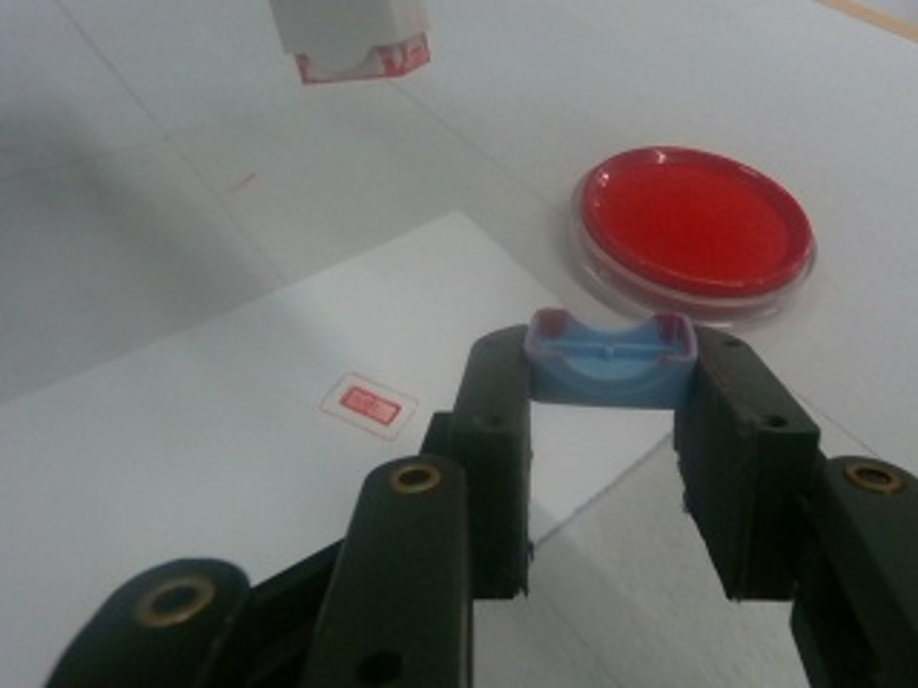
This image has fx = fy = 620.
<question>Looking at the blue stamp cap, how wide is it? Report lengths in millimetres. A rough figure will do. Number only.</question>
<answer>11</answer>
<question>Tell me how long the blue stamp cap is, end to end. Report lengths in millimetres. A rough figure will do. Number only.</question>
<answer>22</answer>
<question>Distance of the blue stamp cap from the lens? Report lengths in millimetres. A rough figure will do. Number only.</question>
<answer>83</answer>
